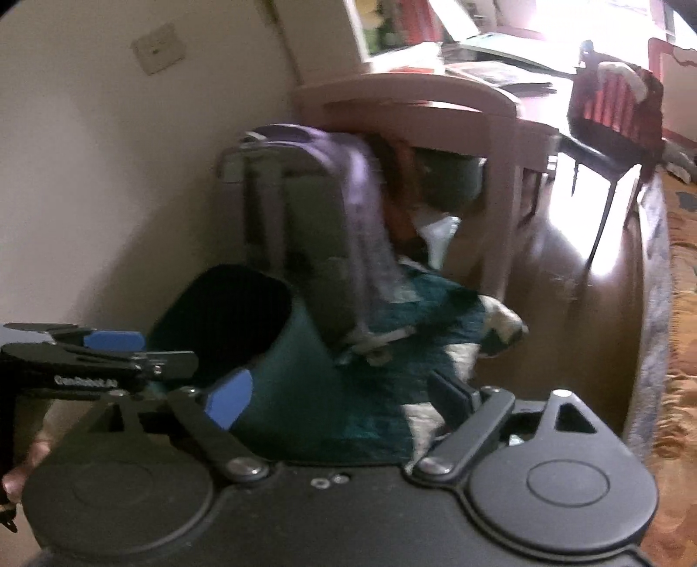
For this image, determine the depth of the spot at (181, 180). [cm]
55.3cm

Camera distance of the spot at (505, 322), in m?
0.686m

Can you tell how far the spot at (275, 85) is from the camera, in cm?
60.9cm

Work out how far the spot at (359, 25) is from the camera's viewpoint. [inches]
18.3in

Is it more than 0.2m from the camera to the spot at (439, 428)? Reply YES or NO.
YES

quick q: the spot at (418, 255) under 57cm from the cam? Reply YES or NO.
NO

